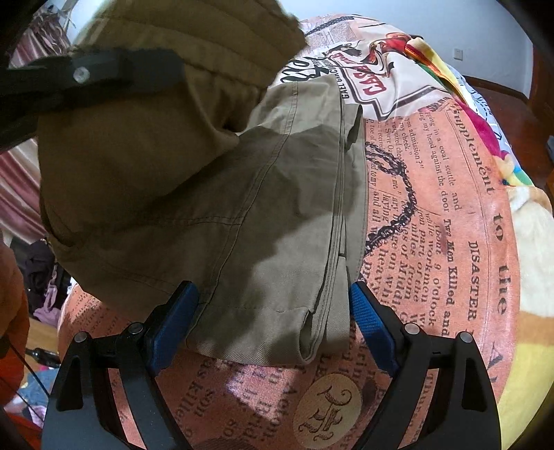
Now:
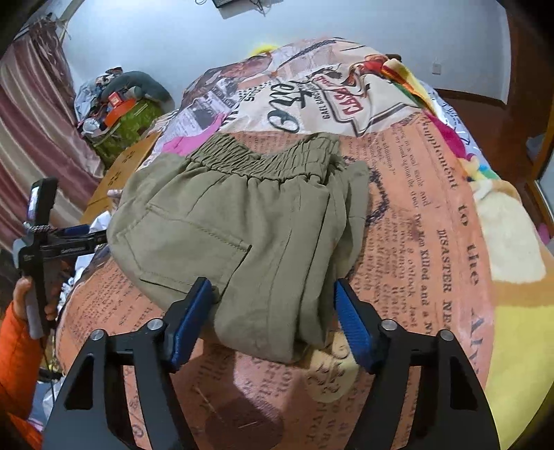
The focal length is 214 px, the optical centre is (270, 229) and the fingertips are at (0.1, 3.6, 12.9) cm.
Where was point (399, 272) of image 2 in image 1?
[422, 295]
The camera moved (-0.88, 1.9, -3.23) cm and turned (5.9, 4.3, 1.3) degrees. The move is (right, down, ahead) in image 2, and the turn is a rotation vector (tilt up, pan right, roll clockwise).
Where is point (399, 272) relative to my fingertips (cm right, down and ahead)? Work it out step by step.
Same point in image 1: (422, 295)
Lens distortion: too large to triangulate
Depth ≈ 14.7 cm
Right of the camera ≈ 10.4 cm
Down from the camera ≈ 3.5 cm
Offset = (right, down, depth) - fingertips = (10.4, 3.5, 14.7) - (0.1, 3.6, 12.9) = (10.3, -0.1, 1.8) cm
Would the fingertips close on that exact spot? no
